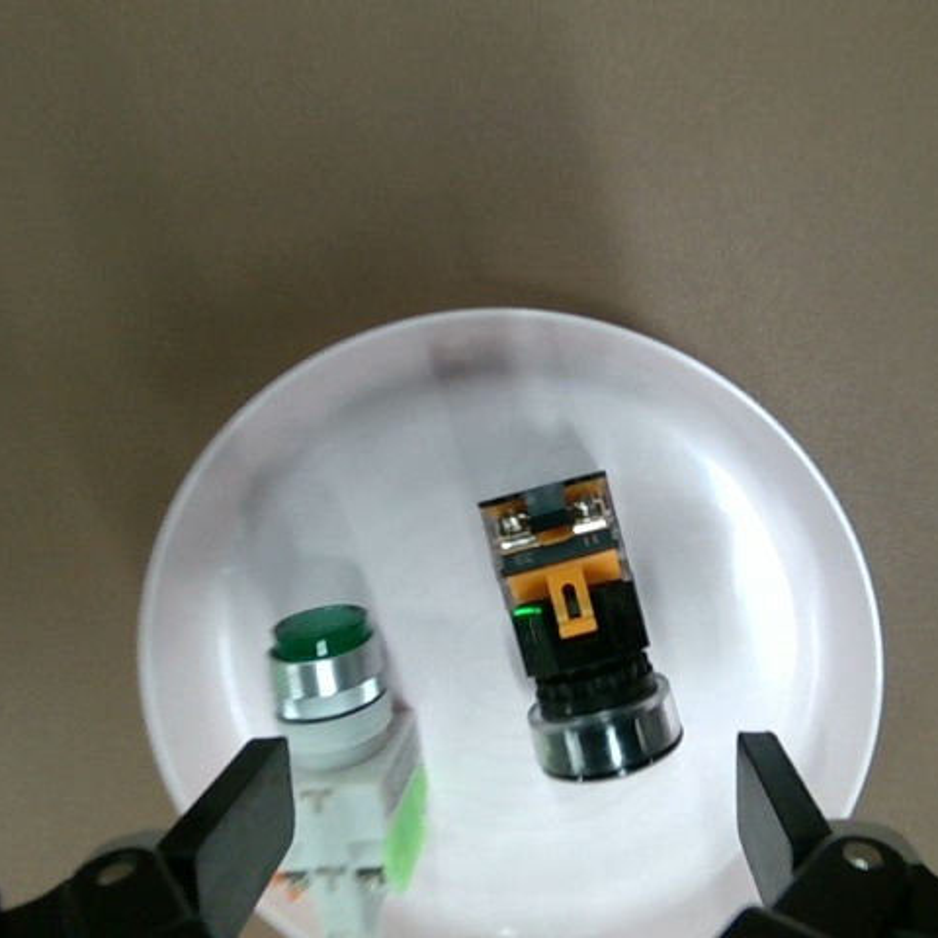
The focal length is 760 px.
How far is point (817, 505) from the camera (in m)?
0.18
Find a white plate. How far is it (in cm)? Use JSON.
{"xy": [335, 493], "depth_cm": 18.9}
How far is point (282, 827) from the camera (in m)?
0.14
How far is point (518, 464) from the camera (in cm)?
18.8
